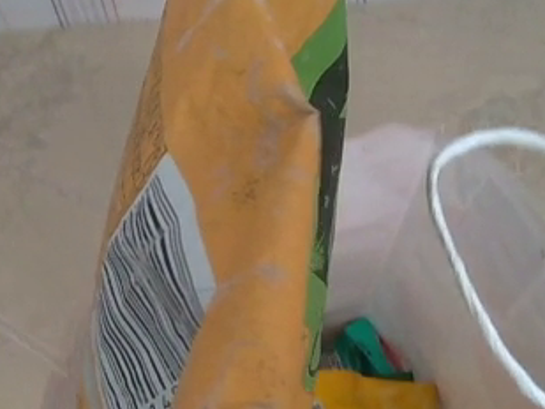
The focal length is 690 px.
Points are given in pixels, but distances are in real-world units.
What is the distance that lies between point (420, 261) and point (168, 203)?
0.774 feet

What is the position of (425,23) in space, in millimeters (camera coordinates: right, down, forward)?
(132, -157, 641)

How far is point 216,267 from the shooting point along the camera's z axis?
10.1 cm

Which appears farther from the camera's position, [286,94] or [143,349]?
[143,349]

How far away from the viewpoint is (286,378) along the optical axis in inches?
3.04

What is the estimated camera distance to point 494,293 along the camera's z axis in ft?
0.932

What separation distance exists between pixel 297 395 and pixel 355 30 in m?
0.592

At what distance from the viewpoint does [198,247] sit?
0.106m

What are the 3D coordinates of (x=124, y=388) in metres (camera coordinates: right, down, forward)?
(-0.030, 0.037, 0.134)

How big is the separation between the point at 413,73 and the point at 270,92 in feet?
1.757

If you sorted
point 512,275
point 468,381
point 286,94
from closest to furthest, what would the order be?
point 286,94 < point 512,275 < point 468,381

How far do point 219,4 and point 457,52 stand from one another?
0.550 meters

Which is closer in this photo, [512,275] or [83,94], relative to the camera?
[512,275]

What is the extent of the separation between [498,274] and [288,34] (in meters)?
0.194

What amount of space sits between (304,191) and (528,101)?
549 millimetres

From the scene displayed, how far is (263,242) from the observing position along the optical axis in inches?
3.37

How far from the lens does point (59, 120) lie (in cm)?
60.0

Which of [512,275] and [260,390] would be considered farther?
[512,275]

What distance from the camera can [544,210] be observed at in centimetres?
54.1

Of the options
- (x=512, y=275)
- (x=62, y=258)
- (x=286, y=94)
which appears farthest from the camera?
(x=62, y=258)

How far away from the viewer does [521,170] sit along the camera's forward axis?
0.567 m

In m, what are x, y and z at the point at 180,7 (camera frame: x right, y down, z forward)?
(-0.016, -0.034, 0.121)

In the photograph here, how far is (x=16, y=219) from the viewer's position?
54.9 cm
